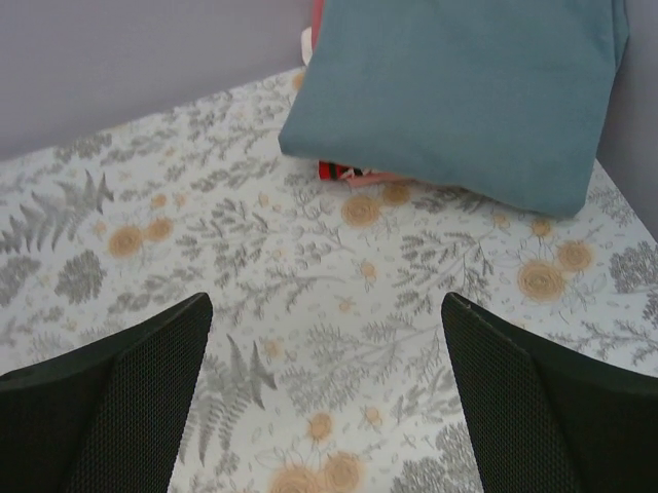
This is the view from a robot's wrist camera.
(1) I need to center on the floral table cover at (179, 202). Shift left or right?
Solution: left
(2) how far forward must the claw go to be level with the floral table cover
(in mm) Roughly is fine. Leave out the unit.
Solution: 254
